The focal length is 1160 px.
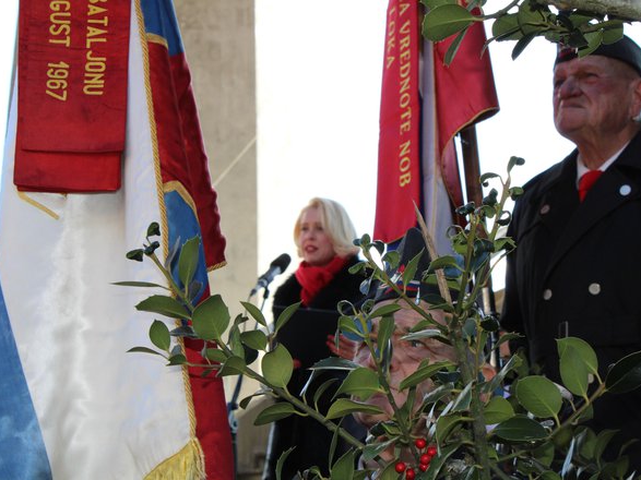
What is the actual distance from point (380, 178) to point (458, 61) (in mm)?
412

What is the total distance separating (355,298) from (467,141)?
75 centimetres

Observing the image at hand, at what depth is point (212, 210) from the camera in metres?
2.97

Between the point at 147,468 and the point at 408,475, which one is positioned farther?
the point at 147,468

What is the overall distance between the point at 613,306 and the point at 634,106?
0.63 meters

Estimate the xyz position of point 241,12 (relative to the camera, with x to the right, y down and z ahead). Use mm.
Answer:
(-609, -1764, 8960)

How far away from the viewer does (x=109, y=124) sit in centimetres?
276

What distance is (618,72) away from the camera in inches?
111

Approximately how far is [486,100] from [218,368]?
2.43 meters

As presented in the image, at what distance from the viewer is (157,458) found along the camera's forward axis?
95.8 inches

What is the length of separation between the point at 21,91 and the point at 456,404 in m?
2.19

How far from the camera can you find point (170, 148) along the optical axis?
2.75 m

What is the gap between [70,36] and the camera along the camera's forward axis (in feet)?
9.28

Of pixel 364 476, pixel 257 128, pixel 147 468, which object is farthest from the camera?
pixel 257 128

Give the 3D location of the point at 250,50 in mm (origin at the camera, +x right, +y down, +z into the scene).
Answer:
(-533, -1446, 8827)

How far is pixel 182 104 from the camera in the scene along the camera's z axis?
118 inches

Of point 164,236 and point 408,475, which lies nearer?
point 408,475

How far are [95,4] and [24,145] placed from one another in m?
0.41

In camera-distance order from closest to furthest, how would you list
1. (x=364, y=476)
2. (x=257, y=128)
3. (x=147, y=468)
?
(x=364, y=476) < (x=147, y=468) < (x=257, y=128)

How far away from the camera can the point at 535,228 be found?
2.76m

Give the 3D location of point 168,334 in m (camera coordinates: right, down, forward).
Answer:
(-0.13, 0.08, 0.96)

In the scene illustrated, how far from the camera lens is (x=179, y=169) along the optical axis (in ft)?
9.03

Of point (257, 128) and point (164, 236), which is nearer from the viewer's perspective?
point (164, 236)
